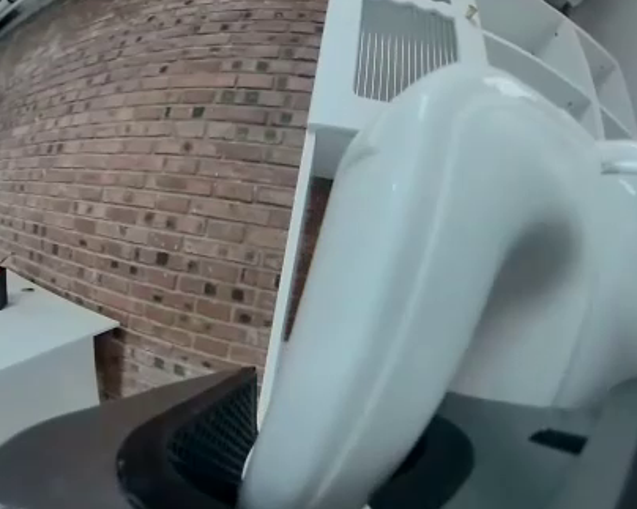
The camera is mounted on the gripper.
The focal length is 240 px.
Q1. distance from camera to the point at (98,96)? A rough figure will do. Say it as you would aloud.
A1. Sixty centimetres.

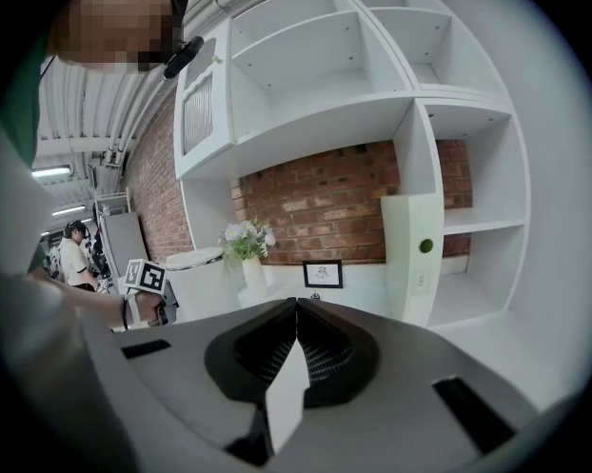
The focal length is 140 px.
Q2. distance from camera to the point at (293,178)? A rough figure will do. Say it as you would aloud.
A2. Fifty-nine centimetres.

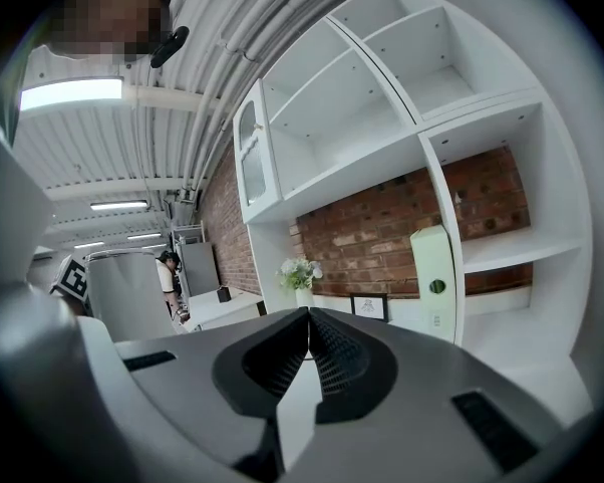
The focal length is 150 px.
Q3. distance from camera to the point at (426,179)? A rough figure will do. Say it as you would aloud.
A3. Forty-two centimetres.

